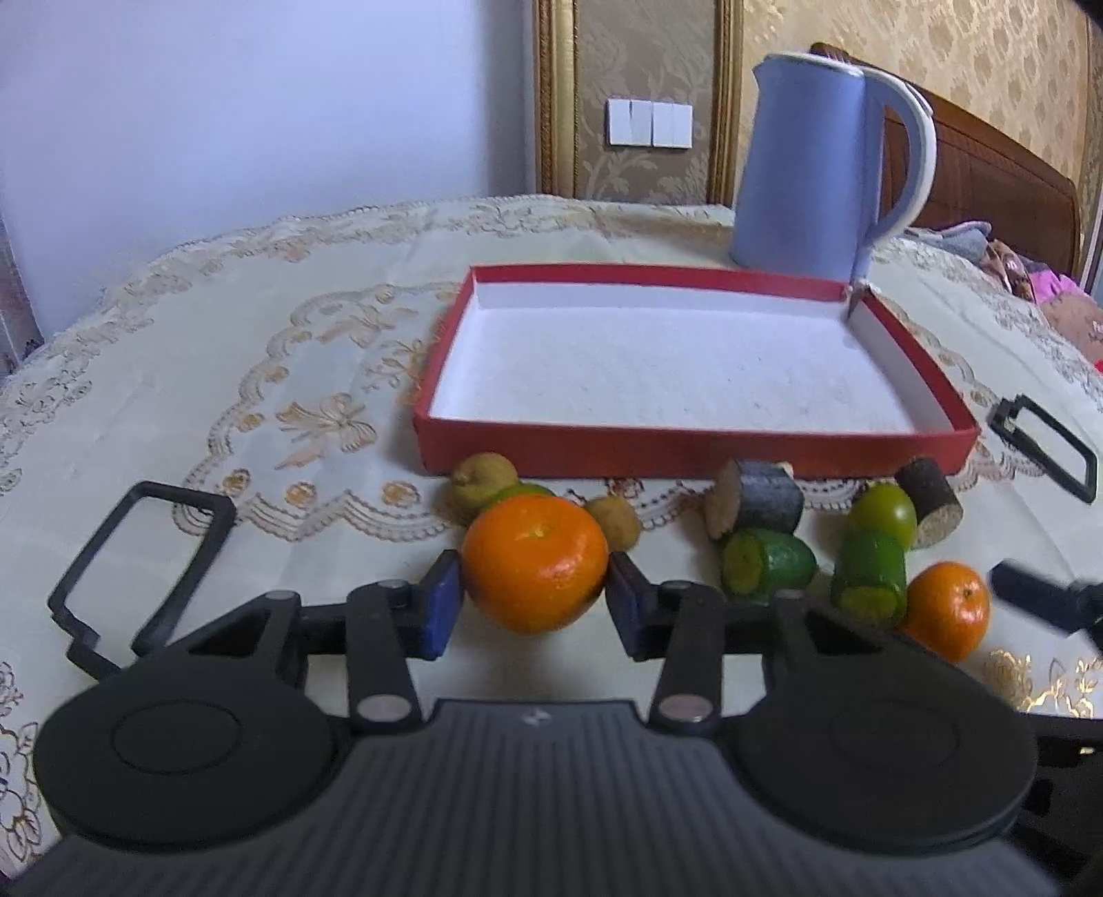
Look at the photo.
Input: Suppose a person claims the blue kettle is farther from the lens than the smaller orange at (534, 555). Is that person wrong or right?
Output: right
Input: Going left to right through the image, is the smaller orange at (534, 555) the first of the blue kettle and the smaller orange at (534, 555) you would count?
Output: yes
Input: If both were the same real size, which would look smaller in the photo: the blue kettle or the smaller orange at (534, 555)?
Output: the blue kettle
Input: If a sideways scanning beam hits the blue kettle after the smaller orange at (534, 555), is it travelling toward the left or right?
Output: right
